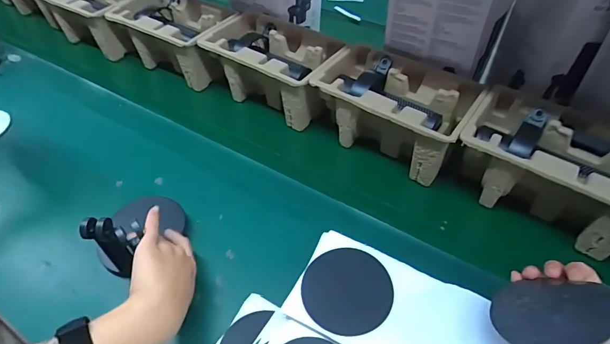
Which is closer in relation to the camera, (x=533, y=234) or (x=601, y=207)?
(x=601, y=207)

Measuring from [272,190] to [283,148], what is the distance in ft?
0.521

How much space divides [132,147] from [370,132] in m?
0.389

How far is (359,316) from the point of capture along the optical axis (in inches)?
15.10

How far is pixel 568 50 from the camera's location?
0.546m

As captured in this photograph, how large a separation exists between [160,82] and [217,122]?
179mm

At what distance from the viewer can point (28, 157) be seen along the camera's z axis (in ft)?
2.019

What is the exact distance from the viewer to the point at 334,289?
1.311 feet

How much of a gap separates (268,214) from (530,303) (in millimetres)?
312

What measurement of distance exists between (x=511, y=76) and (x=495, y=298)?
16.36 inches

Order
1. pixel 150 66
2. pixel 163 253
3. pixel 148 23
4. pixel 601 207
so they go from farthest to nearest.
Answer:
pixel 150 66, pixel 148 23, pixel 601 207, pixel 163 253

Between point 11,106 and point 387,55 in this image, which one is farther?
point 11,106

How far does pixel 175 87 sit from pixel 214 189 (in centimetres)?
33.6

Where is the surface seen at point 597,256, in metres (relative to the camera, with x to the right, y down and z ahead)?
(0.362, 0.104, 0.471)

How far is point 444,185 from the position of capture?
581mm

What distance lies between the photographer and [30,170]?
0.597 m

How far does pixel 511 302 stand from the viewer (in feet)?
1.121

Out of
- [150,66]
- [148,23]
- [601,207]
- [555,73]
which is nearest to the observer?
[601,207]

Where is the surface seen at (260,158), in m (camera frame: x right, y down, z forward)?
(-0.082, -0.025, 0.707)

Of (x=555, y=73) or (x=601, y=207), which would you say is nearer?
(x=601, y=207)

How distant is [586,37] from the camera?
1.724ft

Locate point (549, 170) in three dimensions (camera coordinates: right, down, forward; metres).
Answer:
(0.278, -0.002, 0.433)

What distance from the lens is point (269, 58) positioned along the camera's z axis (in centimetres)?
61.0
